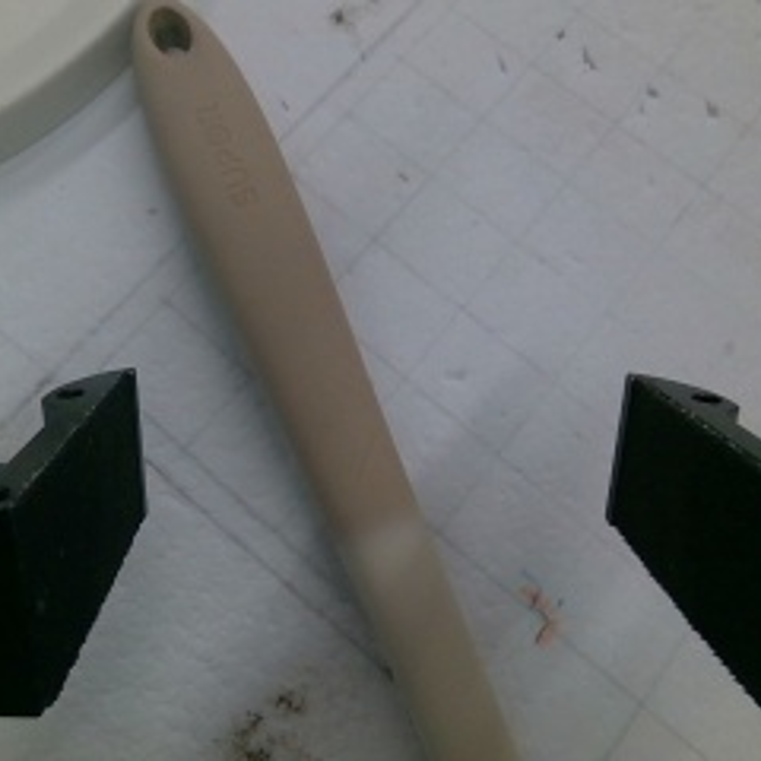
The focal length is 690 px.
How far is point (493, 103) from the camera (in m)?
0.157
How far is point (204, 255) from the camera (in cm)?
13.8
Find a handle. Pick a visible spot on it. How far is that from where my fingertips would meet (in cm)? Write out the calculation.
Where the fingertips would meet: at (369, 426), depth ~ 11.4 cm
Handle: at (220, 150), depth ~ 13.5 cm
Forward = object depth - fingertip depth = 13.5 - 11.4 = 2.1 cm
Right of the fingertips ~ -2.7 cm
Down from the fingertips ~ -5.3 cm
Distance = sqrt(forward**2 + right**2 + down**2) = sqrt(2.1**2 + (-2.7)**2 + (-5.3)**2) = 6.3 cm
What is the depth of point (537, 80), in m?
0.159
